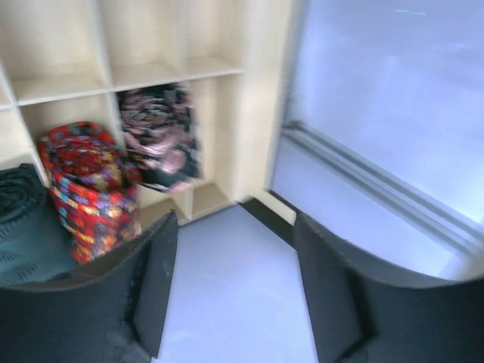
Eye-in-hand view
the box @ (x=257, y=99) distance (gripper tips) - 180 mm
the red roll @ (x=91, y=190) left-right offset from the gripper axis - left 100 mm
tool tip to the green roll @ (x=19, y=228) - 153 mm
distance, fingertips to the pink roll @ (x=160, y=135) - 124 mm
